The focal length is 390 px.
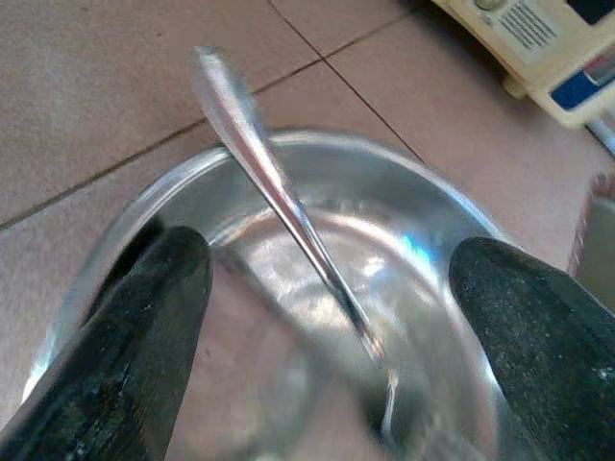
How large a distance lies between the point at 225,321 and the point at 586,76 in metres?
0.248

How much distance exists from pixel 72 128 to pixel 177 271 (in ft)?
0.288

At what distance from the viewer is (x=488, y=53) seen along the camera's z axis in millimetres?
293

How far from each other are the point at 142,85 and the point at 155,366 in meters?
0.123

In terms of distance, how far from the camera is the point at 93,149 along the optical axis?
0.132m

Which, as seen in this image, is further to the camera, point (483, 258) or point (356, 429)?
point (356, 429)

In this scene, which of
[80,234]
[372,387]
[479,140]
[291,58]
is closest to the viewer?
[80,234]

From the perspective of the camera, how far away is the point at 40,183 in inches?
4.73

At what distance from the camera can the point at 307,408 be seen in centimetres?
13.2

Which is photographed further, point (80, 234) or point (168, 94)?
point (168, 94)

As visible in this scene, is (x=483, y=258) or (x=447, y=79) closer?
(x=483, y=258)

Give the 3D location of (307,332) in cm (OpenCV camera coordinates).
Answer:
(-0.1, 3.8, 13.9)

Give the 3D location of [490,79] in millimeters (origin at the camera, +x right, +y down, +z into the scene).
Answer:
(132, -110, 281)

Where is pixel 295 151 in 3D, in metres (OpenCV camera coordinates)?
(-0.005, -0.027, 0.134)

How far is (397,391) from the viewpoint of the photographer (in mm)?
144

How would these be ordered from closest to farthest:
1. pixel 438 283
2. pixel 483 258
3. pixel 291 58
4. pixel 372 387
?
1. pixel 483 258
2. pixel 372 387
3. pixel 438 283
4. pixel 291 58

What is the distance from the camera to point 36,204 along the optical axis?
117 millimetres

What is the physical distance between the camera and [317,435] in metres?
0.130

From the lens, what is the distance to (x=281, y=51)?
194mm

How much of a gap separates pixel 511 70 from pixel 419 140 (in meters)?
0.094

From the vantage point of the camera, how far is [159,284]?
0.073 m

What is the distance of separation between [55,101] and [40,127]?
0.039ft

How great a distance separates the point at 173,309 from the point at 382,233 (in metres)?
0.107
